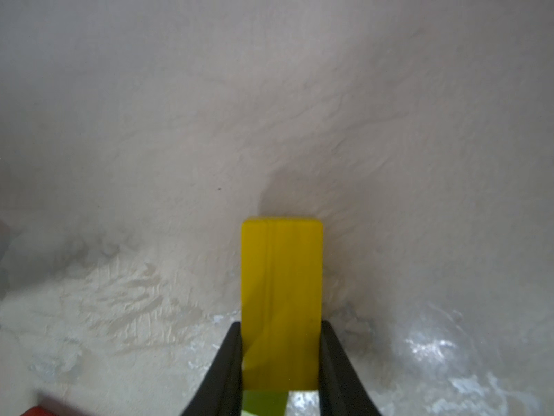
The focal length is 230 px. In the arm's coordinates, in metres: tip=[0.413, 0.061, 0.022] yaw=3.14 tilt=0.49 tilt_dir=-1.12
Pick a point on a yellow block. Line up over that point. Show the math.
Yellow block: pixel (282, 274)
Going straight down, the gripper lands at: (284, 339)
Error right in the picture ≈ 0.001 m
Error up in the picture ≈ 0.027 m
Picture right, in the arm's axes = (cos(yaw), sin(yaw)) = (cos(3.14), sin(3.14)) = (-1.000, 0.002)
Picture up, in the arm's axes = (-sin(yaw), cos(yaw)) = (-0.002, -1.000)
Move = error right × picture right + error up × picture up = 0.001 × (-1.000, 0.002) + 0.027 × (-0.002, -1.000) = (-0.001, -0.027) m
New position = tip + move = (0.413, 0.061) + (-0.001, -0.027) = (0.412, 0.034) m
Length of the move = √((-0.001)² + (-0.027)²) = 0.027 m
Lined up to begin with (within 0.02 m)? 0.027 ≥ 0.02, so no
